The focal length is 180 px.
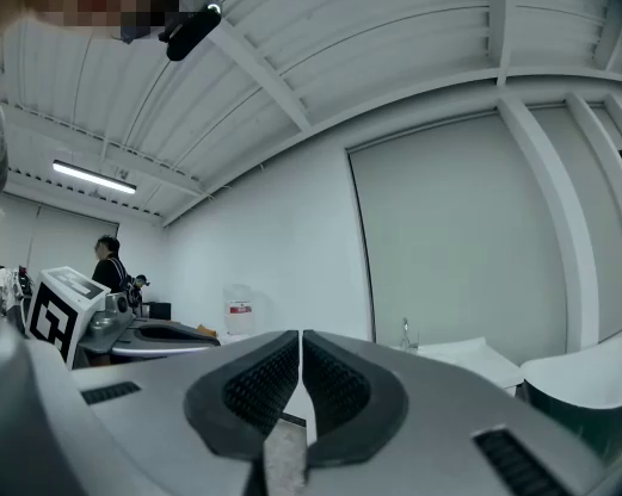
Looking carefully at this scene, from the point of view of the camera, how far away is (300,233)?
5.107ft

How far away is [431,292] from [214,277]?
2.264m

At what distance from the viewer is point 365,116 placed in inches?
54.89

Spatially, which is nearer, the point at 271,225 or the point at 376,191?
the point at 376,191

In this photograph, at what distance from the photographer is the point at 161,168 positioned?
179.0 cm

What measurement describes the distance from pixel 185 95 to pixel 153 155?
1015 millimetres

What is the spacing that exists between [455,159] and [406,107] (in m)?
0.591

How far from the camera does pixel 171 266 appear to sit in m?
2.866

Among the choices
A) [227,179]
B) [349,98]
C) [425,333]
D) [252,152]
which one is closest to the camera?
[425,333]

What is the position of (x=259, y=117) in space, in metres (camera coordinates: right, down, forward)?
(-0.476, -1.252, 1.451)

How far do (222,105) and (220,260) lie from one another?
1.694m

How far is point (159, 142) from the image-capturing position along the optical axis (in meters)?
1.446

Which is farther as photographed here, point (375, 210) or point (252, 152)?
point (252, 152)

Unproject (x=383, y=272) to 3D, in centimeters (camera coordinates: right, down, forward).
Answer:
(54.7, 18.4, 130.9)

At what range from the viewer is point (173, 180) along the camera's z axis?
194.9cm

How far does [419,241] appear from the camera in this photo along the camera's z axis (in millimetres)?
1217

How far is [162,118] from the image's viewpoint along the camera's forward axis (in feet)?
3.905

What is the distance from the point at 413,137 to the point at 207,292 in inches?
112.58

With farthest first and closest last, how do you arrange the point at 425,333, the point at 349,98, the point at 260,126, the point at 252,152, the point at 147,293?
1. the point at 147,293
2. the point at 252,152
3. the point at 260,126
4. the point at 349,98
5. the point at 425,333

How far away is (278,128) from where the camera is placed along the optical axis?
1.610m

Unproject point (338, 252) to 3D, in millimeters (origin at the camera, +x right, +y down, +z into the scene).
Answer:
(208, 32, 1358)

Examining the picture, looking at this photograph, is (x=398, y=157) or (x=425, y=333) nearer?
(x=425, y=333)

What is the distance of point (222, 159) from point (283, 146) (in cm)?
86.4
